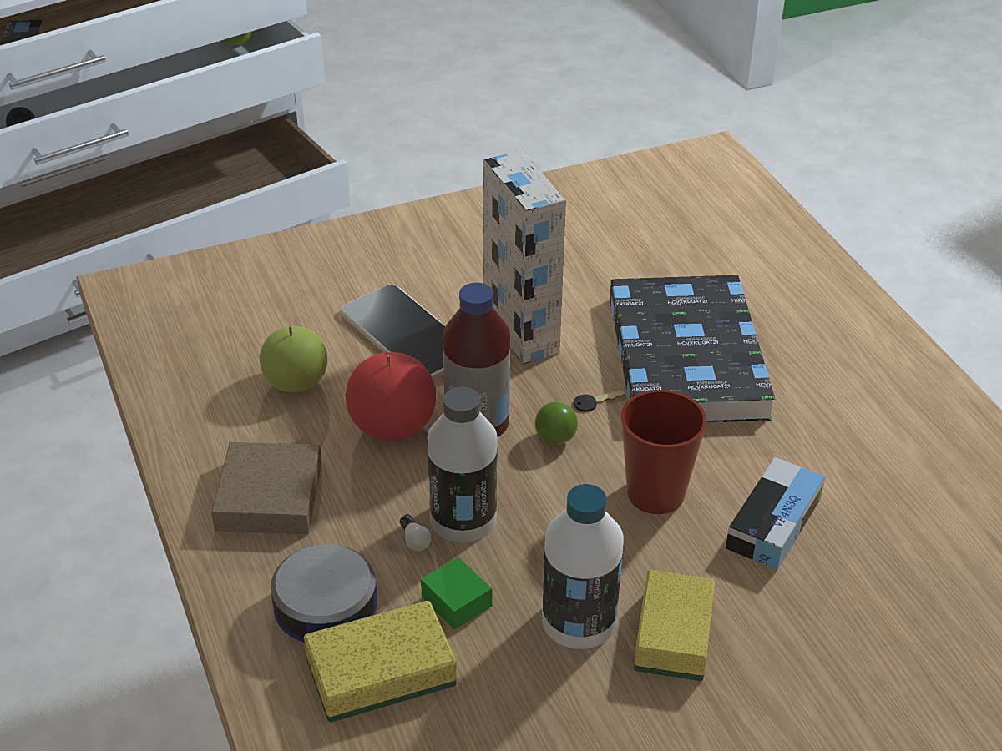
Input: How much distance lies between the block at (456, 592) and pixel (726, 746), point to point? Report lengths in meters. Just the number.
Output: 0.25
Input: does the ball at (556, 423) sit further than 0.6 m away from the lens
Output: Yes.
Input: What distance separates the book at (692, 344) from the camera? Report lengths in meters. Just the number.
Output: 1.48
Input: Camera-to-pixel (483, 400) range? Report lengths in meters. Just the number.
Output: 1.38
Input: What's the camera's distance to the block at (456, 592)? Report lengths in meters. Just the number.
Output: 1.25
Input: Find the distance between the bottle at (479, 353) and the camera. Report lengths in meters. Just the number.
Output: 1.34
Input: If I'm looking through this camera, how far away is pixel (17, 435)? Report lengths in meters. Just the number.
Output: 2.34
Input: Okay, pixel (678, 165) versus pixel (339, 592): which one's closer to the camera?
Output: pixel (339, 592)
